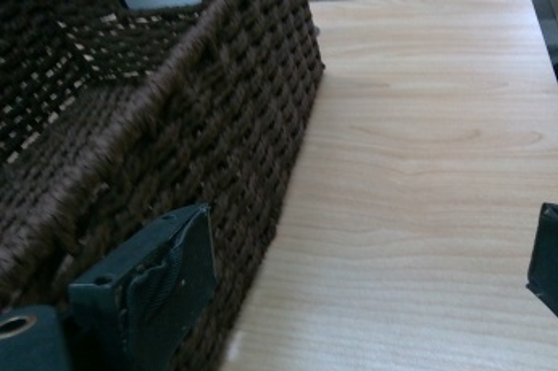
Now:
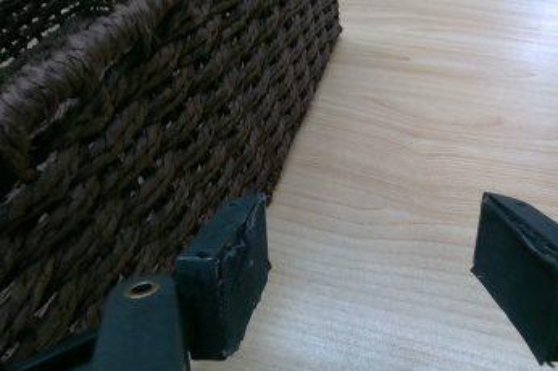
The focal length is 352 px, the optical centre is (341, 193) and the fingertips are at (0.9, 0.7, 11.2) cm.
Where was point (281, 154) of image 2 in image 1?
[280, 191]
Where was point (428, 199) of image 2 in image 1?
[417, 215]
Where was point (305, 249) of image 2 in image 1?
[309, 275]
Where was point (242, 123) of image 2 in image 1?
[240, 172]
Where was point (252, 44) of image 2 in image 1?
[241, 103]
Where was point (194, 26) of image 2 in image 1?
[189, 104]
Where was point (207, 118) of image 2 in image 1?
[208, 175]
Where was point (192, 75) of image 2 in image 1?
[192, 142]
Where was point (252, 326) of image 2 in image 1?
[266, 350]
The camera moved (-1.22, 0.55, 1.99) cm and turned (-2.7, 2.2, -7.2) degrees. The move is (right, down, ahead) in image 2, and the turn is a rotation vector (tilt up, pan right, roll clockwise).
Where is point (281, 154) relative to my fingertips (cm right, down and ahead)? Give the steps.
Same point in image 1: (280, 191)
Lens distortion: small
Without the rotation = (280, 191) rotated by (2.7, -2.2, 7.2) degrees = (268, 166)
Disparity in x = 268 - 281 = -13 px
Pixels from centre = 268 - 341 = -73 px
Depth = (focal length × move right - pixels from centre × move ahead) / disparity = (352 × (-1.22) - (-73) × 1.99) / (-13) = (-429.44 - (-145.27)) / (-13) = -284.17 / (-13) = 21.9 cm
Right of the camera = (x - centre x) × depth / focal length = (281 - 341) × 21.9 / 352 = -3.7 cm
Down from the camera = (y - centre y) × depth / focal length = (154 - 193) × 21.9 / 352 = -2.4 cm
Offset = (right, down, depth) - fingertips = (-3.7, -2.4, 21.9) - (0.9, 0.7, 11.2) = (-4.6, -3.1, 10.7) cm
Between the fingers? no
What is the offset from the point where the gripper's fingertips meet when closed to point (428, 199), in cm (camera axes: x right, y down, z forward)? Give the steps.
Same point in image 1: (417, 215)
Lens distortion: small
Without the rotation = (417, 215) rotated by (2.7, -2.2, 7.2) degrees = (401, 207)
Disparity in x = 401 - 428 = -27 px
Pixels from centre = 401 - 341 = 60 px
Depth = (focal length × move right - pixels from centre × move ahead) / disparity = (352 × (-1.22) - 60 × 1.99) / (-27) = (-429.44 - 119.4) / (-27) = -548.84 / (-27) = 20.3 cm
Right of the camera = (x - centre x) × depth / focal length = (428 - 341) × 20.3 / 352 = 5.0 cm
Down from the camera = (y - centre y) × depth / focal length = (199 - 193) × 20.3 / 352 = 0.3 cm
Offset = (right, down, depth) - fingertips = (5.0, 0.3, 20.3) - (0.9, 0.7, 11.2) = (4.1, -0.4, 9.1) cm
Between the fingers? no
